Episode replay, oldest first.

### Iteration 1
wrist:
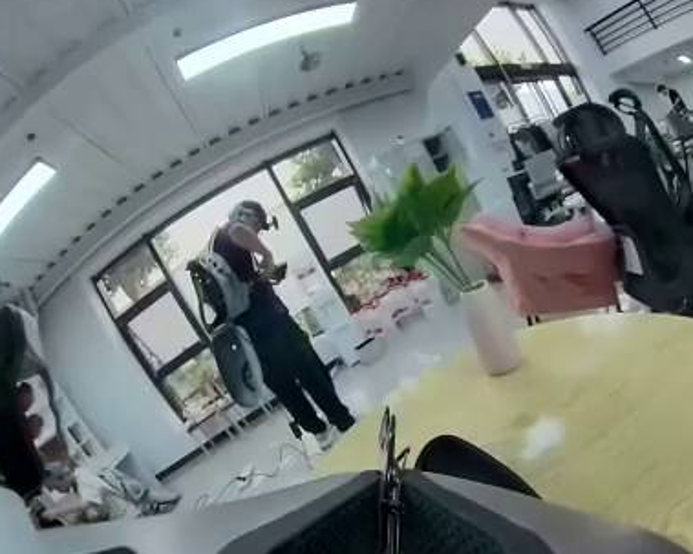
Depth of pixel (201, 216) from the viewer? 3.28 meters
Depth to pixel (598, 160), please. 0.66 meters
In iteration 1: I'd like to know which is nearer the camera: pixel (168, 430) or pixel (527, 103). pixel (168, 430)

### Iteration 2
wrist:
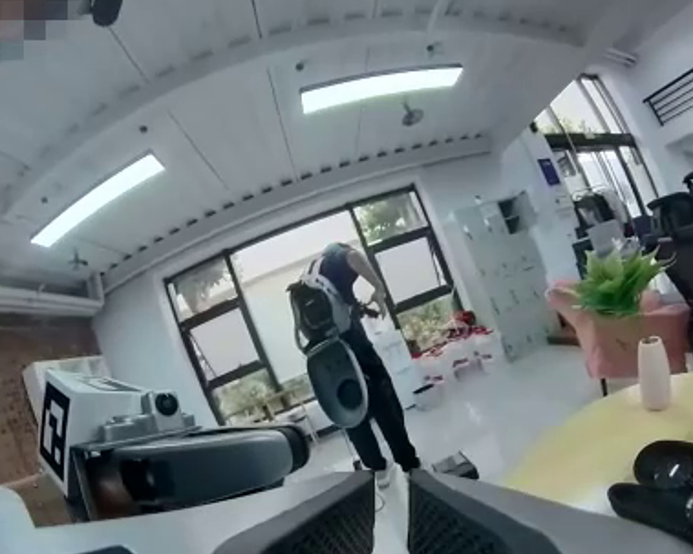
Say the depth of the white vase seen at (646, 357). 0.29 meters
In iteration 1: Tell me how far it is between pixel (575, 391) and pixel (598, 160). 0.87 meters
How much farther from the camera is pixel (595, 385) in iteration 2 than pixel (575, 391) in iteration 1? 1.25 meters
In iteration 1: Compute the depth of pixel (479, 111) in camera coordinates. 3.64 meters
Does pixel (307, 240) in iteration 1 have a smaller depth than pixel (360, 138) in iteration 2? no
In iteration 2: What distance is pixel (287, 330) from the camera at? 3.38 meters
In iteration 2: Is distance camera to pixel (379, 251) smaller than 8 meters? yes
